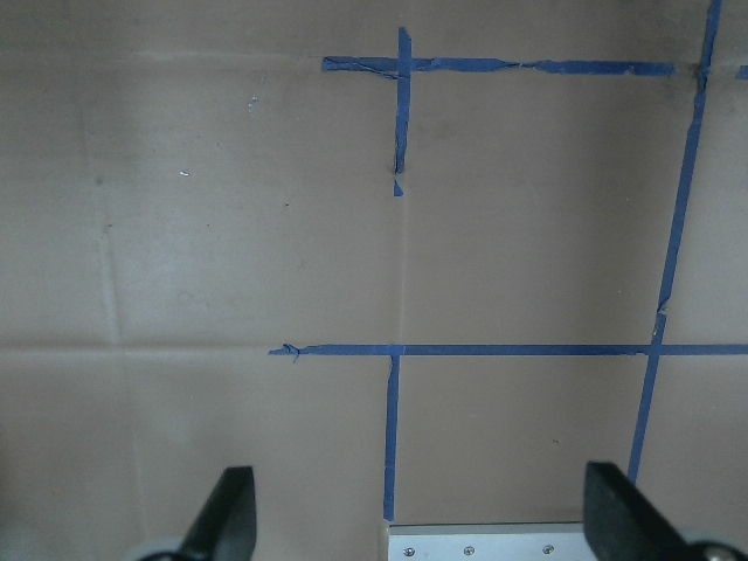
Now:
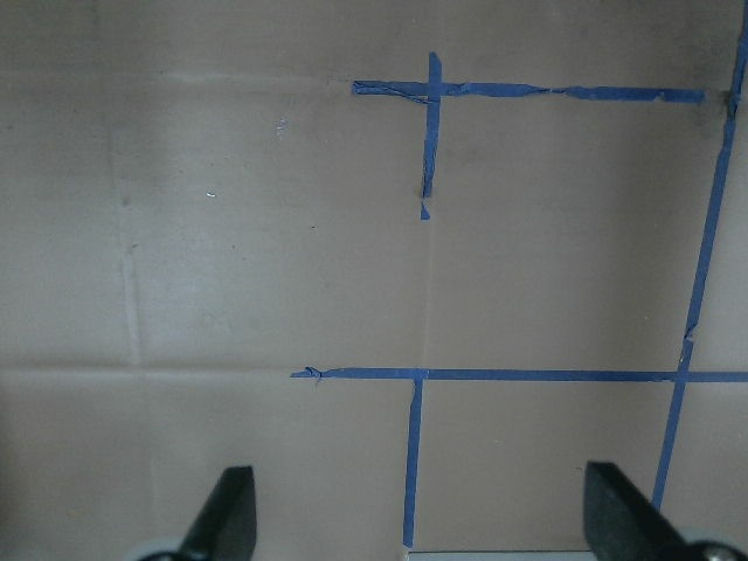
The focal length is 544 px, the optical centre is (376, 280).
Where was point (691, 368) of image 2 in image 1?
[664, 341]
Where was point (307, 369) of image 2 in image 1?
[285, 347]
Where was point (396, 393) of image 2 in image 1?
[374, 369]
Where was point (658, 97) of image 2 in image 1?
[628, 71]
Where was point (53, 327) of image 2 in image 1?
[31, 308]
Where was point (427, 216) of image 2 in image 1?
[400, 193]
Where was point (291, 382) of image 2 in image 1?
[269, 359]
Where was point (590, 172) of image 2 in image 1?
[562, 146]
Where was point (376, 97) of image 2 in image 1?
[347, 73]
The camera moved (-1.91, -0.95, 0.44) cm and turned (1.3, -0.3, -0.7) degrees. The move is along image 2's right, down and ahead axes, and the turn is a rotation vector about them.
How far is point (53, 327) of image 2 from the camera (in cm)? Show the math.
Same point in image 1: (31, 308)
Lens distortion: small
Without the rotation = (31, 308) rotated by (-1.3, 0.3, 0.7) degrees = (34, 316)
Disparity in x = 34 - 53 = -19 px
Pixels from centre = 34 - 376 = -342 px
Depth = (focal length × move right - pixels from centre × move ahead) / disparity = (544 × (-1.91) - (-342) × 0.44) / (-19) = (-1039.04 - (-150.48)) / (-19) = -888.56 / (-19) = 46.8 cm
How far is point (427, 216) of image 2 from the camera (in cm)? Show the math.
Same point in image 1: (400, 193)
Lens distortion: small
Without the rotation = (400, 193) rotated by (-1.3, 0.3, 0.7) degrees = (404, 206)
Disparity in x = 404 - 427 = -23 px
Pixels from centre = 404 - 376 = 28 px
Depth = (focal length × move right - pixels from centre × move ahead) / disparity = (544 × (-1.91) - 28 × 0.44) / (-23) = (-1039.04 - 12.32) / (-23) = -1051.36 / (-23) = 45.7 cm
